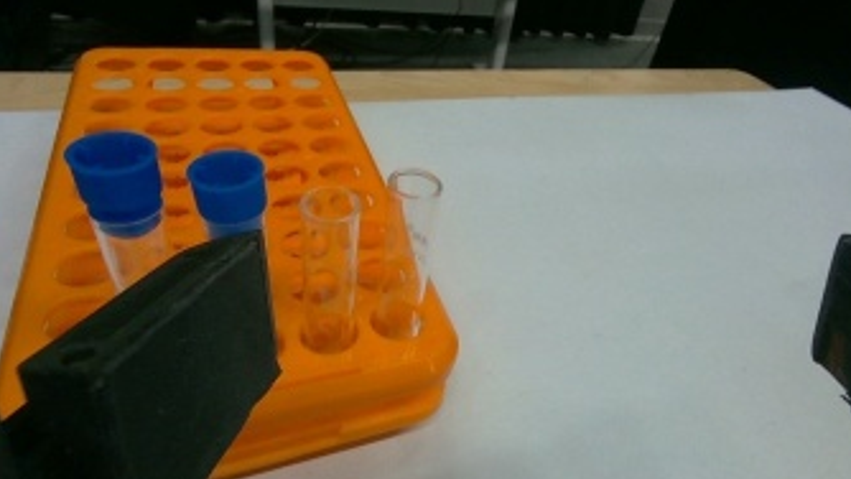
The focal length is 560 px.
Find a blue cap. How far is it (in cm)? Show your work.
Pixel: (110, 159)
Edge pixels: (108, 134), (121, 235)
Size in pixels = sqrt((121 - 108)^2 + (235 - 134)^2) = 102 px
Actual size ≈ 2.2 cm
Depth = focal length * actual size / size in pixels = 560 * 2.2 / 102 = 12.1 cm
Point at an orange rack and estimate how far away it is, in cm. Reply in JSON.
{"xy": [212, 98], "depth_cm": 27.6}
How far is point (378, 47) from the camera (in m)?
2.050
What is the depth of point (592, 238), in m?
0.325
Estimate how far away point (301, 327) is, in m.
0.175
